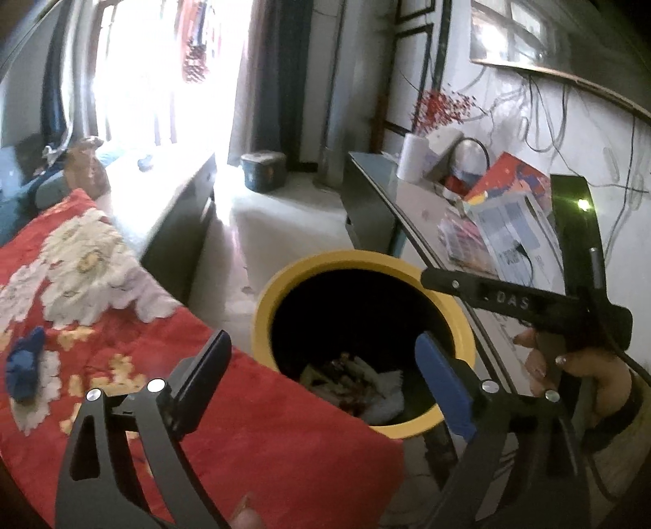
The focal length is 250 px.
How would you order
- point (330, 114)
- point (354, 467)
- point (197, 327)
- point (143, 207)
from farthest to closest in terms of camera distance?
point (330, 114) > point (143, 207) > point (197, 327) > point (354, 467)

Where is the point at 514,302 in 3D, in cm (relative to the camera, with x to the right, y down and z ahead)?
(12.0, 2.2, 12.2)

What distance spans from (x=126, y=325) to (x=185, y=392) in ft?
0.53

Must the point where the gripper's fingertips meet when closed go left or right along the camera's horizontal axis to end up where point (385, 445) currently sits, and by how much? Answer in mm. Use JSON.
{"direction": "right", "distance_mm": 40}

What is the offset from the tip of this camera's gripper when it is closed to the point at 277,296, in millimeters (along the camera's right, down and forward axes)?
(-56, 1, 171)

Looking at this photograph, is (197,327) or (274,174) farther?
(274,174)

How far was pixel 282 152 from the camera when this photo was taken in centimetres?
182.6

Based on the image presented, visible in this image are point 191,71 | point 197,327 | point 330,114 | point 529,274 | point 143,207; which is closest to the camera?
point 197,327

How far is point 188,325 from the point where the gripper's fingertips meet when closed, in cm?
11.8

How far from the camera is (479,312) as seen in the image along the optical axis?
41.9 cm

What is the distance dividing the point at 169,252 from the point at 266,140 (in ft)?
4.73

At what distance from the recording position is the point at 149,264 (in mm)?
495

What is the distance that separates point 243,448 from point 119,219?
763mm

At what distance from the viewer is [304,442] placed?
121 mm

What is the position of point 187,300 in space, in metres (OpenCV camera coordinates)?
(-0.544, 0.131, 0.888)

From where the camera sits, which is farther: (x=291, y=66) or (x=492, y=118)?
(x=291, y=66)

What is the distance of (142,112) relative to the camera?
1.57 m

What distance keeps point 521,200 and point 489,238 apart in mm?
176

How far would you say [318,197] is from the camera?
5.694 feet

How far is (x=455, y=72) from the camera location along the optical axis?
789 mm

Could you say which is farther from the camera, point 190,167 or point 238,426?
point 190,167

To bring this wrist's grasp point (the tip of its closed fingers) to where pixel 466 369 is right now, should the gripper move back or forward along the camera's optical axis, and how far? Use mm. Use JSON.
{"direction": "back", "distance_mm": 54}

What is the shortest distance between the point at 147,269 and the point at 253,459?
0.55 metres

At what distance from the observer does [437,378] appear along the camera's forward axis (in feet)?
0.28

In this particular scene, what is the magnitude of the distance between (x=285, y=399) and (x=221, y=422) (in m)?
0.04

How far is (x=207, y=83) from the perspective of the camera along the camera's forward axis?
1.95 m

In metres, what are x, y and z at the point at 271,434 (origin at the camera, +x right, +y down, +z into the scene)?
(-0.031, 0.100, 0.124)
